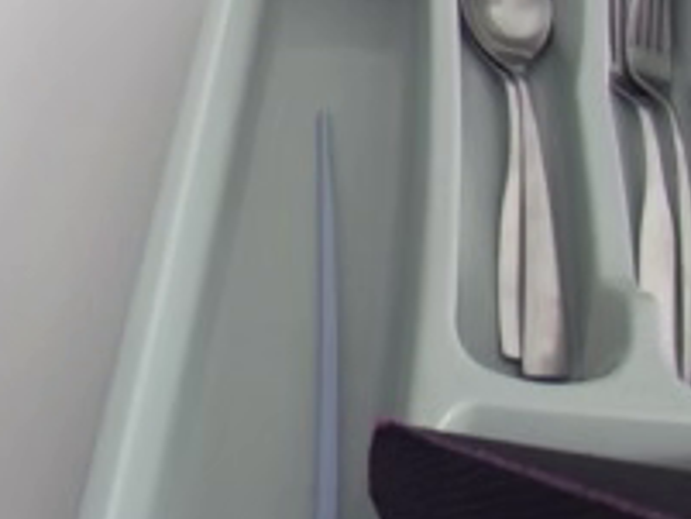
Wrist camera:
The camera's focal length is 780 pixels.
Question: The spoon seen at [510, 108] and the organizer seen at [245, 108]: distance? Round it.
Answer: 0.11 m

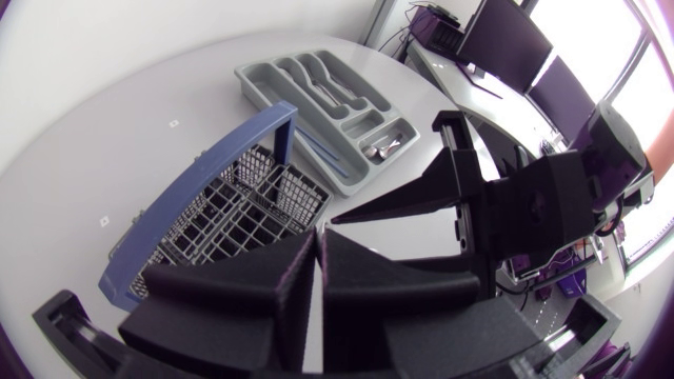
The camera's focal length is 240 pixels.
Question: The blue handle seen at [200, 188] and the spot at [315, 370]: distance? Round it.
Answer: 0.29 m

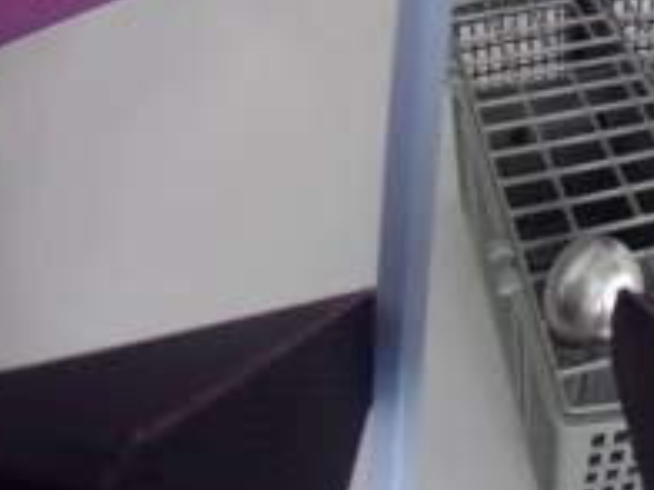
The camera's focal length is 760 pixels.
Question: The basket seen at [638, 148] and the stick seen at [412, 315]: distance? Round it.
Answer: 0.17 m

